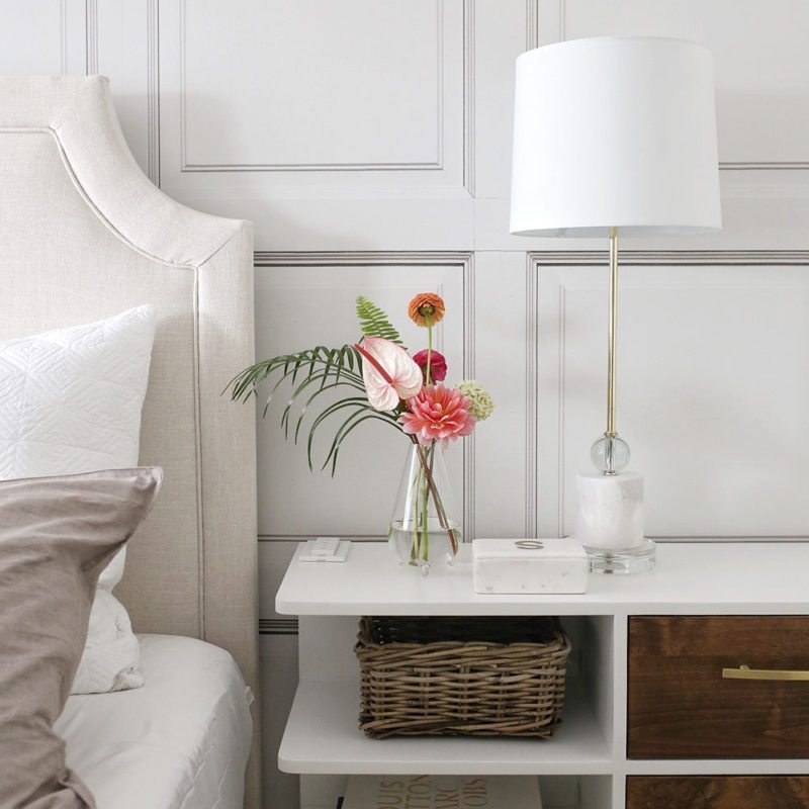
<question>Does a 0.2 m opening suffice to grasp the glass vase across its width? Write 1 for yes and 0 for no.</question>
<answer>1</answer>
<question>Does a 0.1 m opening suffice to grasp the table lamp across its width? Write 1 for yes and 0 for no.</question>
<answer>0</answer>
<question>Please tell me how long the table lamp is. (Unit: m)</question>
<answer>0.69 m</answer>
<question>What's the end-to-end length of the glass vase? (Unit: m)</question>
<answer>0.17 m</answer>
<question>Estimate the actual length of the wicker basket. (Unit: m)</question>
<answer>0.27 m</answer>
